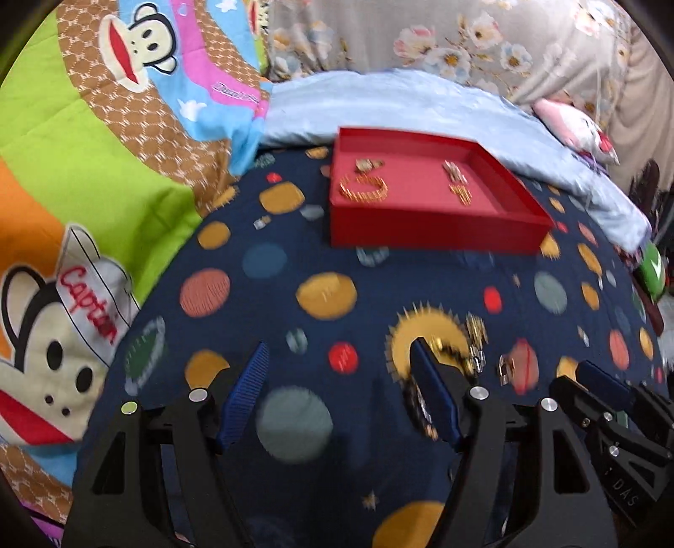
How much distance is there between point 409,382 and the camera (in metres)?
0.160

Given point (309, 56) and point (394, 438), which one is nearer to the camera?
point (394, 438)

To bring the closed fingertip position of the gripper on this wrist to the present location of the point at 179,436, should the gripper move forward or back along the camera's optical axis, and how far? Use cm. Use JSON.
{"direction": "back", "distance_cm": 7.7}

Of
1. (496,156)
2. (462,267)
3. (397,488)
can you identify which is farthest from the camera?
(496,156)

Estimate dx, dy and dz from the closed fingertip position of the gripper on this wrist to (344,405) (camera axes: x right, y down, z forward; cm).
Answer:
(0.5, 4.9, 2.0)

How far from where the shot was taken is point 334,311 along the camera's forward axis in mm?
198

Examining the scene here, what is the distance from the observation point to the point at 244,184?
339 mm

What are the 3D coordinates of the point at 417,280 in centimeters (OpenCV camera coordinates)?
(7.0, 0.6, 21.8)

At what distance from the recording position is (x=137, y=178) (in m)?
0.203

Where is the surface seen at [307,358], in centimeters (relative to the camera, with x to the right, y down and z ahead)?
(-2.0, 5.9, 17.2)

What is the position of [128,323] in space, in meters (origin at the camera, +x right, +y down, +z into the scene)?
(-0.202, 0.047, 0.187)

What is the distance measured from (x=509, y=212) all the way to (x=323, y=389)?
31.5cm

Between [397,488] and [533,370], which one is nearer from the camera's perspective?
[397,488]

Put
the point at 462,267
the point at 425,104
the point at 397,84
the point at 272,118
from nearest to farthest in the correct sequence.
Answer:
the point at 462,267
the point at 272,118
the point at 425,104
the point at 397,84

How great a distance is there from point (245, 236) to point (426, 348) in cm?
21.8

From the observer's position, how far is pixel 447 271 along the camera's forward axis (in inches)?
8.82

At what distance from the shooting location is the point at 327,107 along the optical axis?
1.582ft

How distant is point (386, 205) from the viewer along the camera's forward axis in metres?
0.206

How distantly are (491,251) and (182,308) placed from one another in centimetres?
30.5

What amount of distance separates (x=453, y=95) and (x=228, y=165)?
938 millimetres

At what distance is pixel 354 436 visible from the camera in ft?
0.449

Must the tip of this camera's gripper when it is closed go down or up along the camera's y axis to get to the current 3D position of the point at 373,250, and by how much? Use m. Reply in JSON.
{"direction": "up", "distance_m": 0.057}

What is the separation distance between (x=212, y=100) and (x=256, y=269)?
16.21 inches

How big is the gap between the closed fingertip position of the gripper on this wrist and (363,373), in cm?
5.1

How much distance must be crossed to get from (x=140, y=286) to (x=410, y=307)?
10.23 inches

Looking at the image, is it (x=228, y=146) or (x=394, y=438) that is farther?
(x=228, y=146)

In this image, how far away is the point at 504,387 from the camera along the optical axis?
15.1 cm
